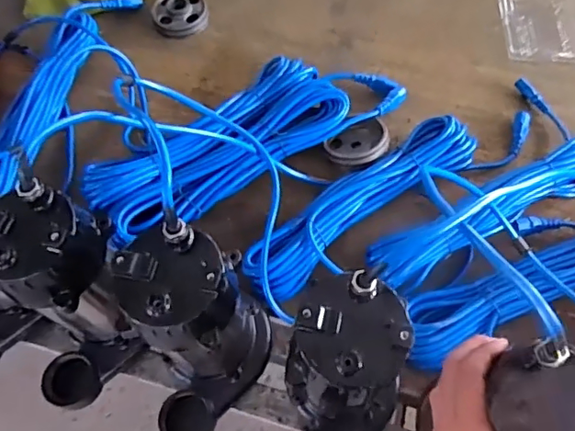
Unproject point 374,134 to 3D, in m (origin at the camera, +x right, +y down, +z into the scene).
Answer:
(0.123, -0.114, 0.724)

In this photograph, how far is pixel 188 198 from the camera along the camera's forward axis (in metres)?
0.67

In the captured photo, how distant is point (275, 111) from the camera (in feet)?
2.31

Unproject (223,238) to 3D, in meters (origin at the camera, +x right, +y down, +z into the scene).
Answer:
(-0.087, 0.031, 0.729)

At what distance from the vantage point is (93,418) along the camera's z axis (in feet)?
4.49

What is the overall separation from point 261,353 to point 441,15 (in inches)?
24.51

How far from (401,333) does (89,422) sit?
4.013 feet

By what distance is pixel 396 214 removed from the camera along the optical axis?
685mm

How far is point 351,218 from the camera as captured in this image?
64.9 cm

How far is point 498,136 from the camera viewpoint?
0.74 m

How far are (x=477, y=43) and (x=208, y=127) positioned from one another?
0.48 meters

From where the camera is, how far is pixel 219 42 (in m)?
0.85

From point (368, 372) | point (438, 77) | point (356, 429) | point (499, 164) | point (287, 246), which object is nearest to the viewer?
point (368, 372)

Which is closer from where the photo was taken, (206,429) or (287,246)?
(206,429)

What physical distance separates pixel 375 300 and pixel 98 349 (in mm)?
362

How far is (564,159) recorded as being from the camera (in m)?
0.66

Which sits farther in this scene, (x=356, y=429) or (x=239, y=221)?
(x=239, y=221)

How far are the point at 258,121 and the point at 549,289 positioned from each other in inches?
16.16

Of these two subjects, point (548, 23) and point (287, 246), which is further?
point (548, 23)

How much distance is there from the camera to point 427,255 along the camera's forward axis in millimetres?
604

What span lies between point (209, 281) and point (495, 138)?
0.52m

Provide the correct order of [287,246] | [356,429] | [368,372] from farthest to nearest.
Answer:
[287,246], [356,429], [368,372]

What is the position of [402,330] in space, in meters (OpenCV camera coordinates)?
(0.084, 0.083, 0.381)
